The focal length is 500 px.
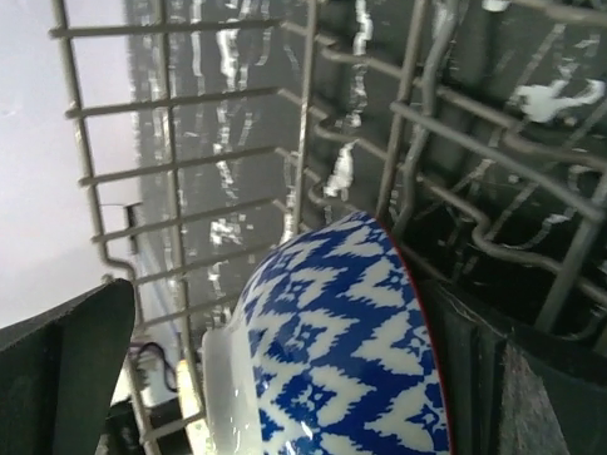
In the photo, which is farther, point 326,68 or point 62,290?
point 62,290

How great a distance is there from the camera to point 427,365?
116 mm

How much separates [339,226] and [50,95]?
0.516m

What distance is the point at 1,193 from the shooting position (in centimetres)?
60.1

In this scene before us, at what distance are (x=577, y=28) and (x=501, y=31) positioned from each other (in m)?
0.021

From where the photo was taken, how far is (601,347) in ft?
0.398

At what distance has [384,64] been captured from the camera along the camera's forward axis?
173 mm

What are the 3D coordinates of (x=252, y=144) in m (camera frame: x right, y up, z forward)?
(-0.029, 0.048, 0.287)

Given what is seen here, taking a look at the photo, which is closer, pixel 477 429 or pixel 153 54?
pixel 477 429

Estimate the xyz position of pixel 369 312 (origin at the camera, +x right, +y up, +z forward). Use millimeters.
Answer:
(17, -21, 124)

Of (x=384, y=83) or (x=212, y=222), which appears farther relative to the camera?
(x=212, y=222)

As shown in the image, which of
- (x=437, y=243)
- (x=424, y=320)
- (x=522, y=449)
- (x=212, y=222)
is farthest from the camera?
(x=212, y=222)

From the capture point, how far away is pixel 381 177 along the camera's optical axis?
0.187 m

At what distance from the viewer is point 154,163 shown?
0.519m

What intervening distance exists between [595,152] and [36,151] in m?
0.616

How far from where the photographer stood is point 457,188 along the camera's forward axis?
0.155 m

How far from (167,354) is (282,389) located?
512 millimetres

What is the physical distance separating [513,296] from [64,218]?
65.2cm

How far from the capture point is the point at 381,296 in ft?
0.414

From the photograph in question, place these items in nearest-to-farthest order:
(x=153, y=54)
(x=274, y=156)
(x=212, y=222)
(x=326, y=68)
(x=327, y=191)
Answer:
1. (x=326, y=68)
2. (x=327, y=191)
3. (x=274, y=156)
4. (x=212, y=222)
5. (x=153, y=54)

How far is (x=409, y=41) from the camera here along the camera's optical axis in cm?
15.6

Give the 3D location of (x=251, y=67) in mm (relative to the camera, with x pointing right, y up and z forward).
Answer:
(-28, 86, 265)

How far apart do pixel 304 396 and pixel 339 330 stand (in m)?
0.018
